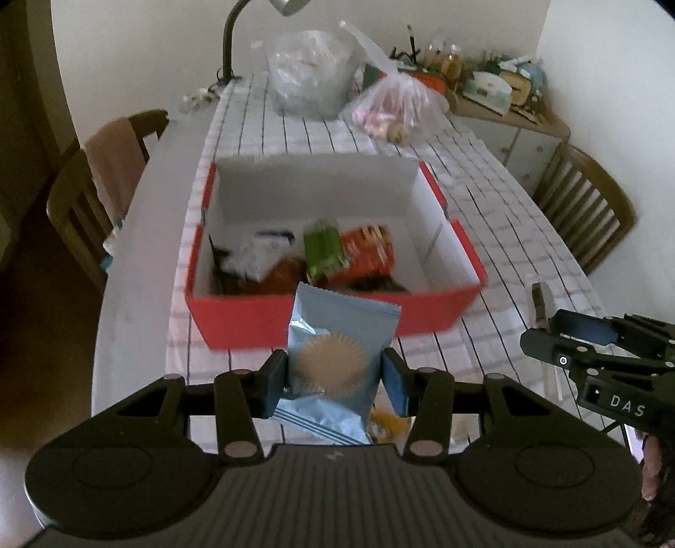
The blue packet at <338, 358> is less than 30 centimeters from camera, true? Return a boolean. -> True
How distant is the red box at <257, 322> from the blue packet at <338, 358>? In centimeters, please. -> 15.2 centimeters
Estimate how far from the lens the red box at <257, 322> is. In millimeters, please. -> 278 millimeters
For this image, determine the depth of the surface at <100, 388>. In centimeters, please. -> 27.6 centimeters
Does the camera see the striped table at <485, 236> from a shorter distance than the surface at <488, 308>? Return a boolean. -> False
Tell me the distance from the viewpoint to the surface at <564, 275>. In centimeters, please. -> 45.3 centimeters
